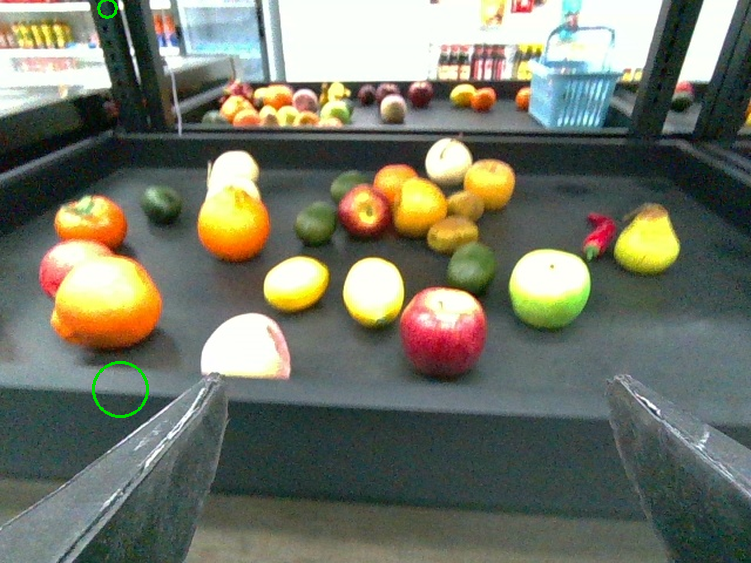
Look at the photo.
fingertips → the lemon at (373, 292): 0.404 m
